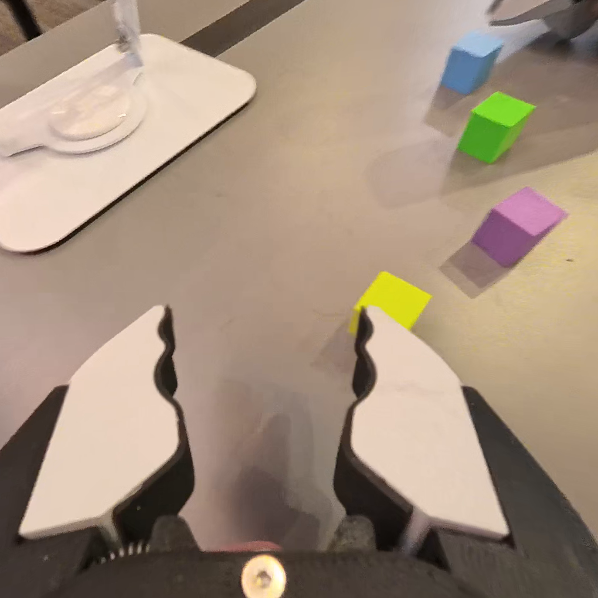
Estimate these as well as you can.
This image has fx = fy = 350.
how far away is the surface at <450, 226> from the purple cube near <515, 232>
Reply in plain English.
=> The purple cube near <515, 232> and the surface at <450, 226> sit about 1.5 in from each other.
Depth of the green cube near <495, 133> from the viewer? Reply in plain English.
=> The z-distance from the camera to the green cube near <495, 133> is 9.4 in.
How far does the camera sit from the yellow cube near <398, 300>? Reply in plain English.
=> The camera is separated from the yellow cube near <398, 300> by 6.6 in.
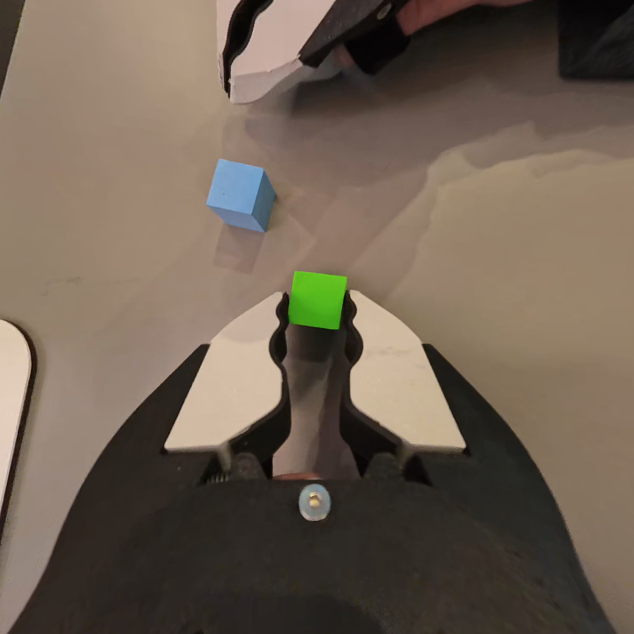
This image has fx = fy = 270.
how far away is the green foam cube near <317, 300> from the small blue foam cube near <240, 195>
Reply in plain English.
=> The small blue foam cube near <240, 195> and the green foam cube near <317, 300> sit about 2.6 in from each other.
Depth of the small blue foam cube near <240, 195> from the viewer? Reply in plain English.
=> The z-distance from the camera to the small blue foam cube near <240, 195> is 5.3 in.
How far does the camera sit from the grey worktop near <480, 240>? Reply in plain English.
=> The camera is separated from the grey worktop near <480, 240> by 5.8 in.
